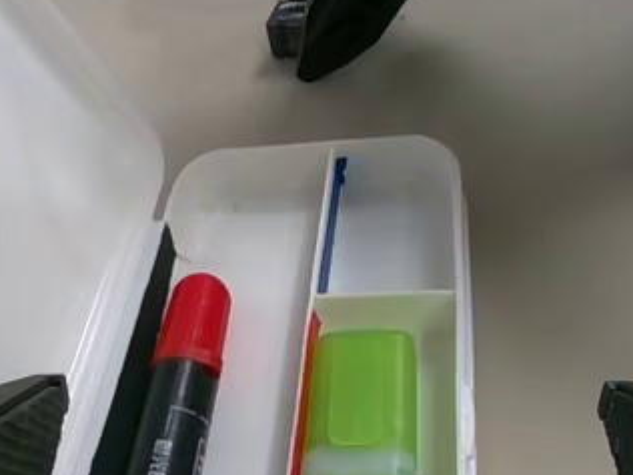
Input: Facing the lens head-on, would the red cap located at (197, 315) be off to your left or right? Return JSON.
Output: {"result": "right"}
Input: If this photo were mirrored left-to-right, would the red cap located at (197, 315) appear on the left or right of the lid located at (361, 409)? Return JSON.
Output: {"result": "right"}
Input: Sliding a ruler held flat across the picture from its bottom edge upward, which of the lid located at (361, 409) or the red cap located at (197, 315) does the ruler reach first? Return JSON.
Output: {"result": "the lid"}
